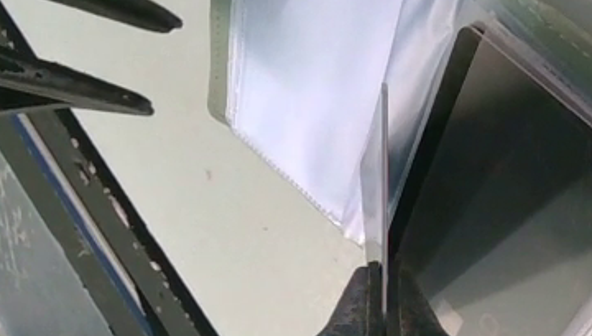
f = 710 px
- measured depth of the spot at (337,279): 10 in
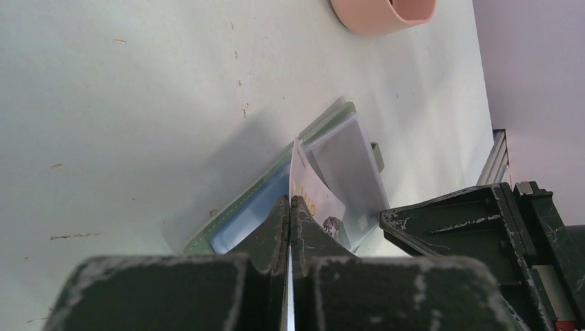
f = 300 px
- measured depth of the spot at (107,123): 5 in
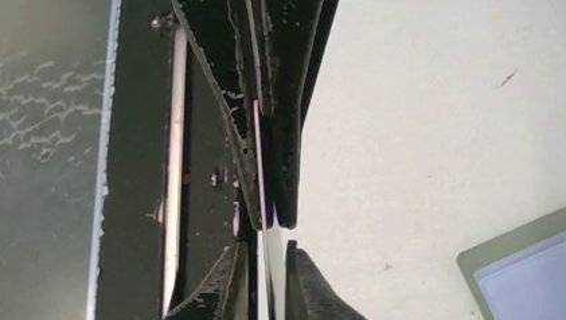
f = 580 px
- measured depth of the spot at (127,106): 19 in
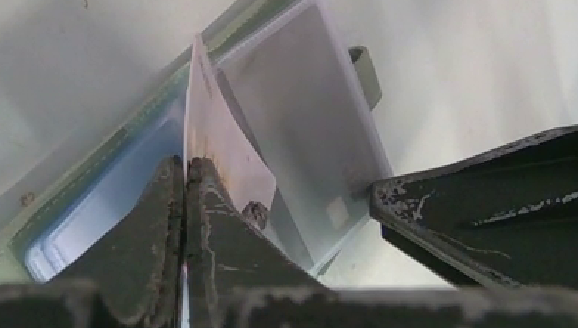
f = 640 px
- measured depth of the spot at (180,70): 8 in
